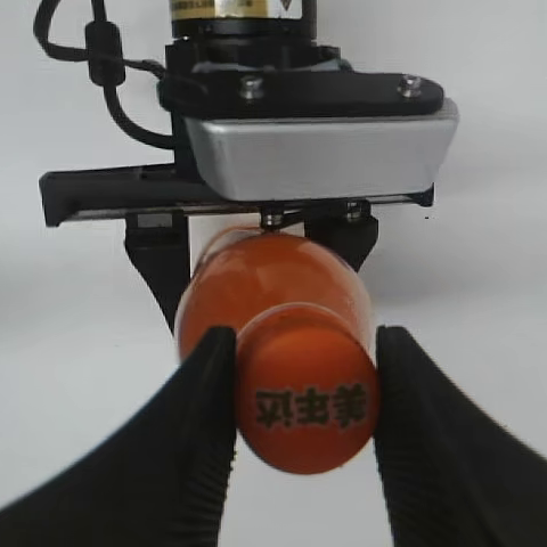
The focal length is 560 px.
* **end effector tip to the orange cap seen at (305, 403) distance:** 1.6 cm
